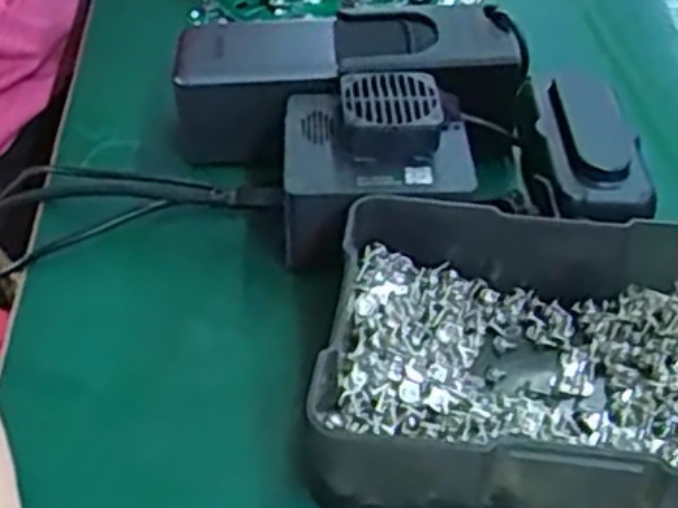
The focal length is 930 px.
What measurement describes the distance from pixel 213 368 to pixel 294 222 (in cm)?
6.8

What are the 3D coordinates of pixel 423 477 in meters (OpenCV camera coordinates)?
(0.026, 0.068, 0.284)

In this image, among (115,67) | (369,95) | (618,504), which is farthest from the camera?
(115,67)

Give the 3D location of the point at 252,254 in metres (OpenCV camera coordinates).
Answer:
(-0.037, 0.000, 0.400)

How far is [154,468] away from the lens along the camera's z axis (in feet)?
1.07

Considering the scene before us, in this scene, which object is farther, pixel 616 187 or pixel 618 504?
pixel 616 187

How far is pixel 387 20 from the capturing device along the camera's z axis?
44.8cm

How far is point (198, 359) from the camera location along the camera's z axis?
35.8 cm

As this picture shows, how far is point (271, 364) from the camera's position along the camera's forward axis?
358mm

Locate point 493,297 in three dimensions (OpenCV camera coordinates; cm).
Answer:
(6.2, 1.7, 37.1)

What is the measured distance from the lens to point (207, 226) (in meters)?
0.41

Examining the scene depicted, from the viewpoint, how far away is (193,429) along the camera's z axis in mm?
337

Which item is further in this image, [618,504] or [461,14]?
[461,14]

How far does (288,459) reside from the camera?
0.33 m

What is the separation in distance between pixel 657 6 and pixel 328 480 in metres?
0.96

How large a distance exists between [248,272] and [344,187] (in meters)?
0.06

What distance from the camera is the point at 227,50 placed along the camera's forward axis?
436mm

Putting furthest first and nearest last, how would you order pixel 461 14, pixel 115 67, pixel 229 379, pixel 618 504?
pixel 115 67
pixel 461 14
pixel 229 379
pixel 618 504

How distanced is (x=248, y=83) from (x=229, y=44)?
0.03 meters

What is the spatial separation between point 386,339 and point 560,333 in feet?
0.24

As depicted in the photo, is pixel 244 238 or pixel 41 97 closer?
pixel 244 238

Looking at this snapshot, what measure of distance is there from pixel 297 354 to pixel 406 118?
107mm

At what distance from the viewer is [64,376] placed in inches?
13.74
